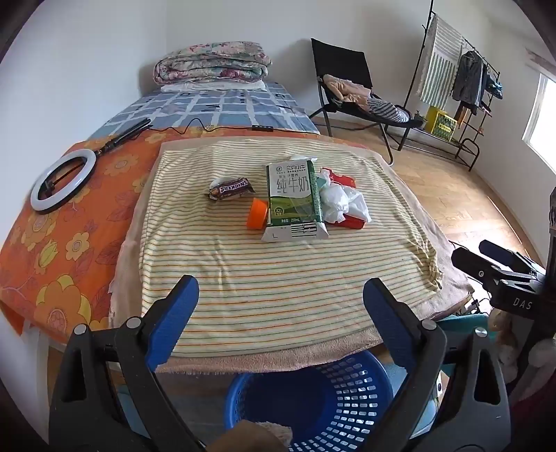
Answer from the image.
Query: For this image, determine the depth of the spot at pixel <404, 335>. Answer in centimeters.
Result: It's about 6.4cm away.
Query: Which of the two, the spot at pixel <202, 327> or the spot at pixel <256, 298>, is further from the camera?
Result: It would be the spot at pixel <256, 298>.
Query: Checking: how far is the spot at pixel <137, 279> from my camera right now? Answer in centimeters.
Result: I'd say 23.4cm.
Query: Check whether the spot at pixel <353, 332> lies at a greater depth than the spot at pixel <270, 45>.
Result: No
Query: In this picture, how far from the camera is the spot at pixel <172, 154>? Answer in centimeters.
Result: Roughly 44.8cm.
